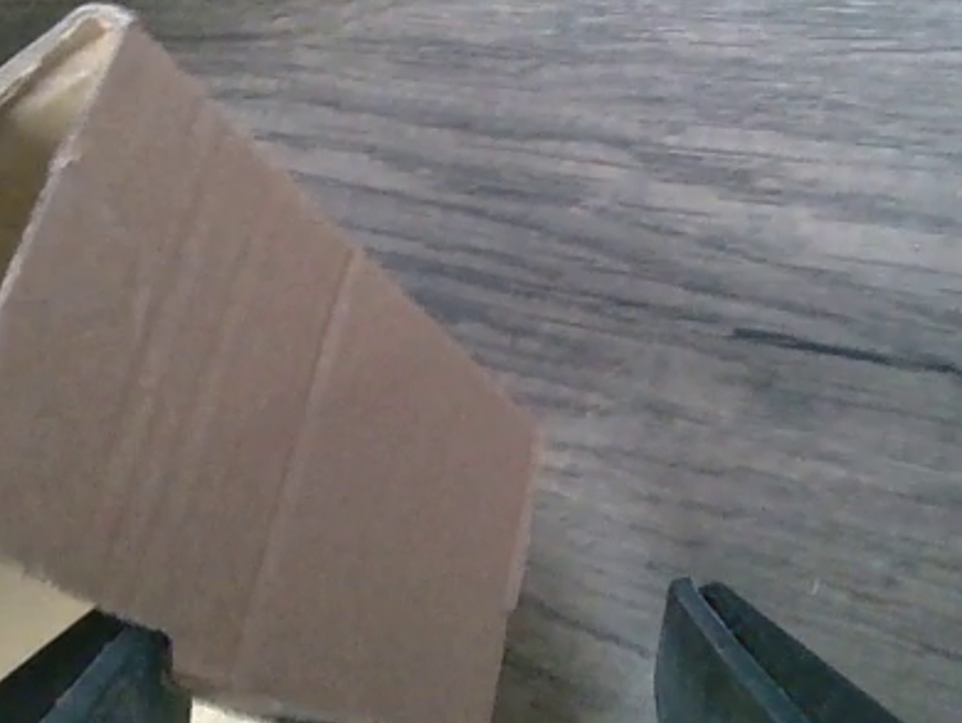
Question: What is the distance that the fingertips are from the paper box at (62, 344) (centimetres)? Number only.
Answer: 4.6

